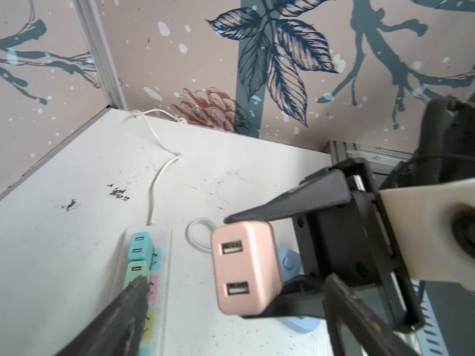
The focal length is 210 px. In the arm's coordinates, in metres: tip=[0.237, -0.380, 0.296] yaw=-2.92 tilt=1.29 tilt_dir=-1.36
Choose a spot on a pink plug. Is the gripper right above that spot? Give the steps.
Pink plug: pixel (245, 270)
Where the gripper would land: (231, 298)
Offset right in the image ~ 0.007 m
Offset up in the image ~ 0.009 m
Image right, in the arm's axes = (cos(yaw), sin(yaw)) = (cos(-2.92), sin(-2.92)) = (-0.976, -0.220)
Image up, in the arm's axes = (-sin(yaw), cos(yaw)) = (0.220, -0.976)
Move = offset right * image right + offset up * image up = 0.007 * (-0.976, -0.220) + 0.009 * (0.220, -0.976) = (-0.005, -0.010) m
Goal = tip + move = (0.237, -0.380) + (-0.005, -0.010) = (0.232, -0.390) m
Length of the move = sqrt((-0.005)**2 + (-0.010)**2) = 0.011 m
Lined up (within 0.02 m)? 0.011 < 0.02, so yes
